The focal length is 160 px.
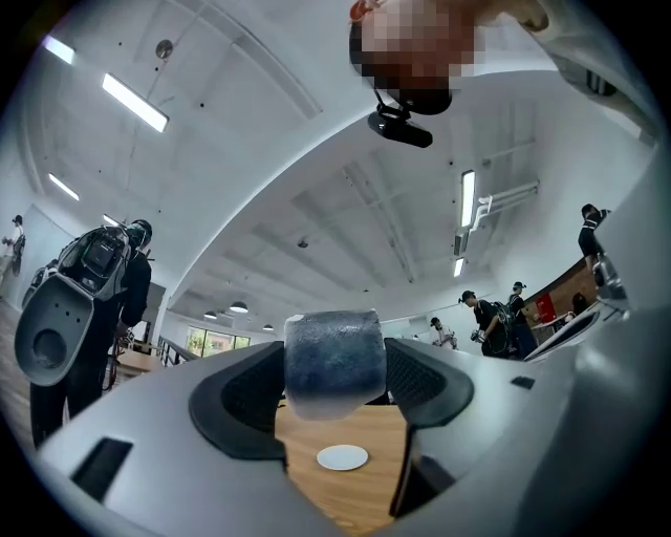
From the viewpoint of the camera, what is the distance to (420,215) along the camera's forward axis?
118.60 inches

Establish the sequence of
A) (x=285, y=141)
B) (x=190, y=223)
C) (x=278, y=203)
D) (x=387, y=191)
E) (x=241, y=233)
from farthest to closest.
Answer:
(x=190, y=223)
(x=387, y=191)
(x=285, y=141)
(x=241, y=233)
(x=278, y=203)

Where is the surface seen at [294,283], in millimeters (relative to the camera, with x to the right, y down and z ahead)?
(-1573, 673, 6121)

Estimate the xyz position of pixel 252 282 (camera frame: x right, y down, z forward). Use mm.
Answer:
(-3095, 607, 5608)

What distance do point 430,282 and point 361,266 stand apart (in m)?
3.007

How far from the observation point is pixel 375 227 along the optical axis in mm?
3521

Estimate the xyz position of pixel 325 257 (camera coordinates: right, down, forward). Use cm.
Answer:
(-25.3, -27.1, 466.9)

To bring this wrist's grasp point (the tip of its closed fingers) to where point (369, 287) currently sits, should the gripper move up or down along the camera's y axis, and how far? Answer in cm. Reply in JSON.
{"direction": "down", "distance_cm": 87.2}

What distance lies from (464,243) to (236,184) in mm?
4753

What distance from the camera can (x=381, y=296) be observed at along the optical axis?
6527mm

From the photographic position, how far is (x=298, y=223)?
3459mm

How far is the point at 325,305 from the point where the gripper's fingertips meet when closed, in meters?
7.871

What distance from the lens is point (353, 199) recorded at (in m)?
2.879

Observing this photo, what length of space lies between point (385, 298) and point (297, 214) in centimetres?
496.2

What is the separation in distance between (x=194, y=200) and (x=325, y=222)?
2.937 meters

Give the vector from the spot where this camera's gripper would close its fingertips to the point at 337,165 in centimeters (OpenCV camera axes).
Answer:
(1.2, -71.8, 82.7)

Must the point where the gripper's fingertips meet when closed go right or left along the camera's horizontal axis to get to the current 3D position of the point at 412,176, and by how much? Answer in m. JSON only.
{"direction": "right", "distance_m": 1.283}

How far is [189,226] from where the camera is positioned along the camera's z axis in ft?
10.375

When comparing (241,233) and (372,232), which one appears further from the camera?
(372,232)

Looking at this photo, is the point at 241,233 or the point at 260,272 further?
the point at 260,272

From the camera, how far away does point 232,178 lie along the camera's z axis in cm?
237.9

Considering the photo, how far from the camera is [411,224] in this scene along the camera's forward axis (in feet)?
10.710

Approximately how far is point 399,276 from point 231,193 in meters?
5.890

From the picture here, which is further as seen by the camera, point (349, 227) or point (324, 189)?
point (349, 227)

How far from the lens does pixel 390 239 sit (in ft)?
11.838

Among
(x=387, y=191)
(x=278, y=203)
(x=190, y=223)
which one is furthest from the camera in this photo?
(x=190, y=223)

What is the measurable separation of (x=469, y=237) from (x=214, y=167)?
503.6 cm
